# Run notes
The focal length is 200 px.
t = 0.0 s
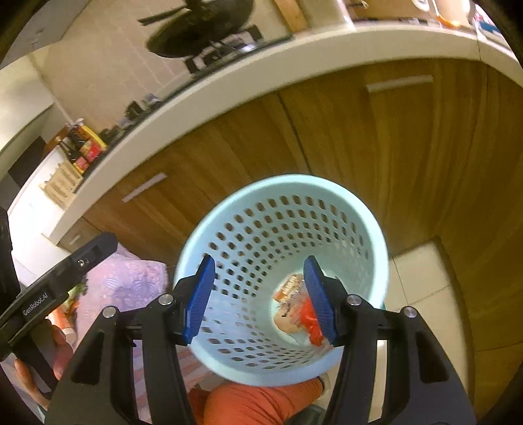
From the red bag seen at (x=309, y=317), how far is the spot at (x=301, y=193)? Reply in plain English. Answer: The 3D distance between the red bag seen at (x=309, y=317) and the spot at (x=301, y=193) comes to 8.8 inches.
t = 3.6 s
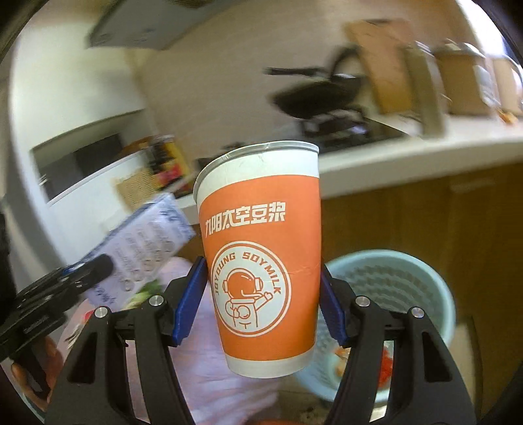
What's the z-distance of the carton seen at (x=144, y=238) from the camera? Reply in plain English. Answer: Judging by eye, the carton seen at (x=144, y=238) is 6.2 inches from the camera.
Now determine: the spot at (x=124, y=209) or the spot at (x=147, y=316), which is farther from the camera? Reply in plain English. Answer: Comparing how far the spot at (x=124, y=209) and the spot at (x=147, y=316) are from the camera, the farther is the spot at (x=124, y=209).
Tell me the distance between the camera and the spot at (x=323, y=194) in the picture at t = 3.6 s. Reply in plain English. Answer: The distance from the camera to the spot at (x=323, y=194) in the picture at t = 3.6 s is 13.2 inches.
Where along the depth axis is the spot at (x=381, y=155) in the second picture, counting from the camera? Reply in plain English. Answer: Measured from the camera, the spot at (x=381, y=155) in the second picture is 11.0 inches away.
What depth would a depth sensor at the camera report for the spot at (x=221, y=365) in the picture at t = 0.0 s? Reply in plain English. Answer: The distance from the camera to the spot at (x=221, y=365) in the picture at t = 0.0 s is 6.3 inches.
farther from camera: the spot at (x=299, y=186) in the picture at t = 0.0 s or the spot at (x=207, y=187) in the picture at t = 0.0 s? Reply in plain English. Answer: Comparing the spot at (x=207, y=187) in the picture at t = 0.0 s and the spot at (x=299, y=186) in the picture at t = 0.0 s, the more distant object is the spot at (x=207, y=187) in the picture at t = 0.0 s.
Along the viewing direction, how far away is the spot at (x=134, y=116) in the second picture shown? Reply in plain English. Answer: The spot at (x=134, y=116) in the second picture shown is at a depth of 38.0 inches.
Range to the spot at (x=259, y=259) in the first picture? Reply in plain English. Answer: The z-distance from the camera to the spot at (x=259, y=259) in the first picture is 15.4 inches.
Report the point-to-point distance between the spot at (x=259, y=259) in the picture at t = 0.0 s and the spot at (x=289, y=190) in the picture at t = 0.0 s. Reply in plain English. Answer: The distance separating the spot at (x=259, y=259) in the picture at t = 0.0 s and the spot at (x=289, y=190) in the picture at t = 0.0 s is roughly 6.5 inches.
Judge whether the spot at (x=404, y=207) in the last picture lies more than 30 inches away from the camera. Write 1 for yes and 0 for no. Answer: 0
